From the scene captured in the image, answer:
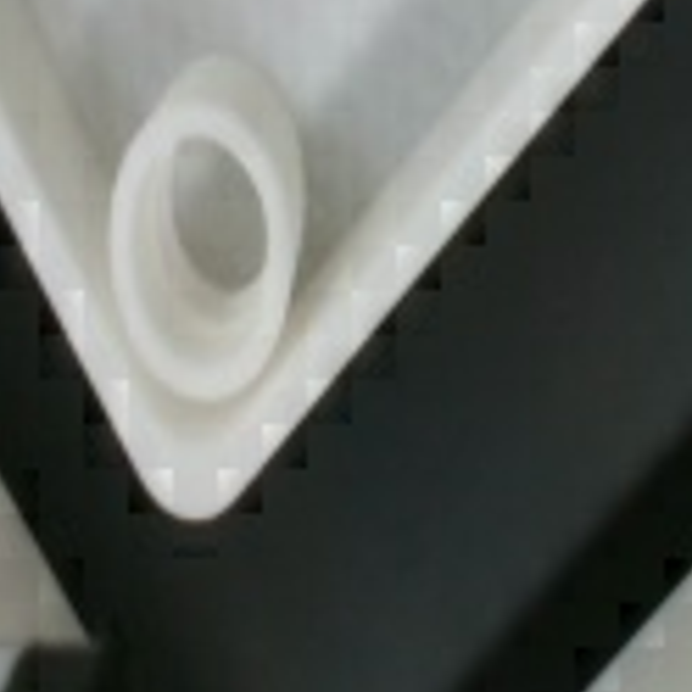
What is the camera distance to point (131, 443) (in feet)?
0.567

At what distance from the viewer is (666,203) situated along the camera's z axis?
0.617ft

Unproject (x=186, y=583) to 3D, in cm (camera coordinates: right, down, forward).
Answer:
(-3.6, 3.1, 21.4)

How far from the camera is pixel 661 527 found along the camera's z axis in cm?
20.3

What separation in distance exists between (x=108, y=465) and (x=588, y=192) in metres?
0.113

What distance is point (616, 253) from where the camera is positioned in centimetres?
19.1

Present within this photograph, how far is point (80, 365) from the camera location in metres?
0.204

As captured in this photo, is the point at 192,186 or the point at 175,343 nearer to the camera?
the point at 175,343

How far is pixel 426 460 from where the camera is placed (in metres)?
0.204

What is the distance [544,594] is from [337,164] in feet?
0.250

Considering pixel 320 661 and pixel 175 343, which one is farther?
pixel 320 661

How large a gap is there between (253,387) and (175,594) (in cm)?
5.4

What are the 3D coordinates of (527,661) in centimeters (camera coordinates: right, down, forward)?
(4.4, 4.3, 21.3)

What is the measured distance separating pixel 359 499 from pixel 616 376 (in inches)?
2.41

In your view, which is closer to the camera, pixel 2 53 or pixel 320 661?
pixel 2 53

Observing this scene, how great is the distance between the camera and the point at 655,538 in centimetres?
20.4

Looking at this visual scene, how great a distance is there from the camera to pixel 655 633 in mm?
201
